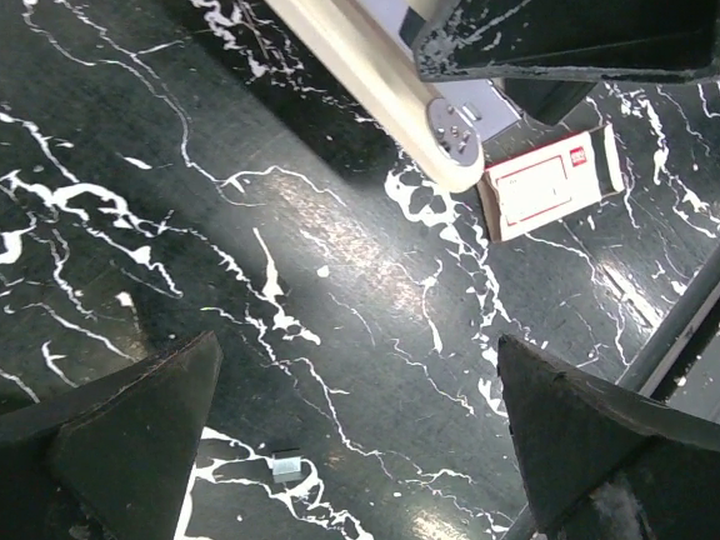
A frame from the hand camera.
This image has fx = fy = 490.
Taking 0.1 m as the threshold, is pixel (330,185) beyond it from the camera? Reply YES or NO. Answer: YES
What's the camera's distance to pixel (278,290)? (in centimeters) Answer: 23.4
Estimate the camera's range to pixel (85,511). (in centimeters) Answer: 7.9
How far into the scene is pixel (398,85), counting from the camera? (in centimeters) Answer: 16.8
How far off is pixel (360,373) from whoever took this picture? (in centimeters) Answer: 25.2
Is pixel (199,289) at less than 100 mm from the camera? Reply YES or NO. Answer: NO
